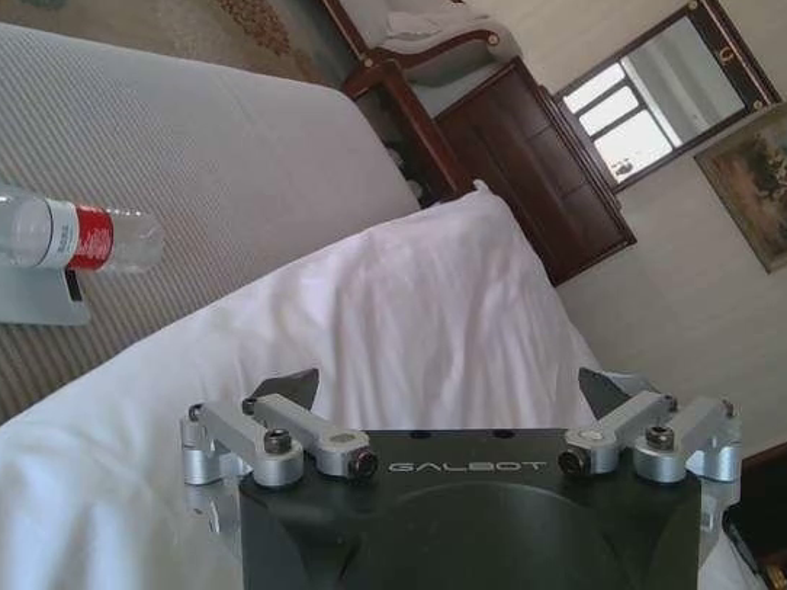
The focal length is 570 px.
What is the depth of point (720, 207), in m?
3.29
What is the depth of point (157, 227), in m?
0.58
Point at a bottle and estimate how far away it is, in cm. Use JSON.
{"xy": [45, 233], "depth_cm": 47.9}
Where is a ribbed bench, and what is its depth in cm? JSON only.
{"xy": [170, 140], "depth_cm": 79.3}
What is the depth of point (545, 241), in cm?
314.1
